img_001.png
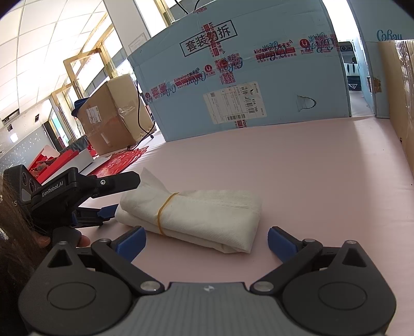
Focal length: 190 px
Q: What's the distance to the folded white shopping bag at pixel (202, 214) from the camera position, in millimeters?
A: 154 mm
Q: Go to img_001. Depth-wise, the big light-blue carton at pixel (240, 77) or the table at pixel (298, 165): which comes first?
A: the table
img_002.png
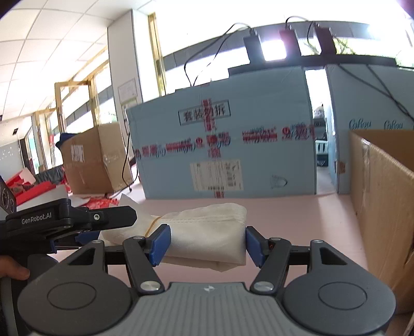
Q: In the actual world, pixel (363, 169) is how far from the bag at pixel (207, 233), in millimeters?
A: 246 mm
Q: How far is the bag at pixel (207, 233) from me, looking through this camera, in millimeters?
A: 136 mm
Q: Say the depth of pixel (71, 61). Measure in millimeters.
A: 2171 mm
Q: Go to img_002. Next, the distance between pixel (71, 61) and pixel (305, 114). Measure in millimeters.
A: 3677 mm
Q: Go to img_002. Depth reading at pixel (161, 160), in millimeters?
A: 511 mm
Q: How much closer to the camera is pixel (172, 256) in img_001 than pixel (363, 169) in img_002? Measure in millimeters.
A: 37 mm
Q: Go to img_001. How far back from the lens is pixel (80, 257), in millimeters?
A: 73 mm
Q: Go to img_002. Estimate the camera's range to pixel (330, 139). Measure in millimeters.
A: 407 mm
